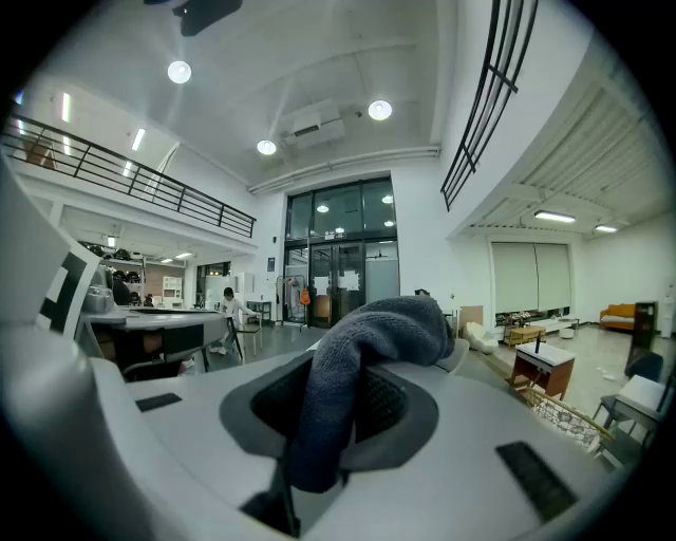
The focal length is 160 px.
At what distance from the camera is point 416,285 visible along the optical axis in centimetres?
349.8

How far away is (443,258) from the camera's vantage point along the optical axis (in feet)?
10.947

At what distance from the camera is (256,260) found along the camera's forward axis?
5066mm

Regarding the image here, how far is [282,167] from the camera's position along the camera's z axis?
4749 mm

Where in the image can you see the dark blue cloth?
[354, 380]

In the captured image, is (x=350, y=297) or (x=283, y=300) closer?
(x=350, y=297)

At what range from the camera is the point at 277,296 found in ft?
15.397

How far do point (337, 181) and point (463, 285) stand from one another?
176.53 inches

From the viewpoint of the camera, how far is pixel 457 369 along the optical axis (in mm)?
740

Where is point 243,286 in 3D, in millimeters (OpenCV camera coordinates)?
(-2853, 423, 4677)

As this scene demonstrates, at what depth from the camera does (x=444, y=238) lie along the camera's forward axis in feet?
11.017

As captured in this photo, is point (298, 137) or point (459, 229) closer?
point (459, 229)

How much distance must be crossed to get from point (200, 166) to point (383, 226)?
542.4cm

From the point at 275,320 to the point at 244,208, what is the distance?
3829mm

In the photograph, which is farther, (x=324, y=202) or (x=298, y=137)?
(x=324, y=202)

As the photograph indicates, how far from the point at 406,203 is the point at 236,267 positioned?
19.539 ft

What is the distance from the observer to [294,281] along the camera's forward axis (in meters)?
4.386

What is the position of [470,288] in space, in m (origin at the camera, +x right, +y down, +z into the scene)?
(3.203, 0.361, 3.050)
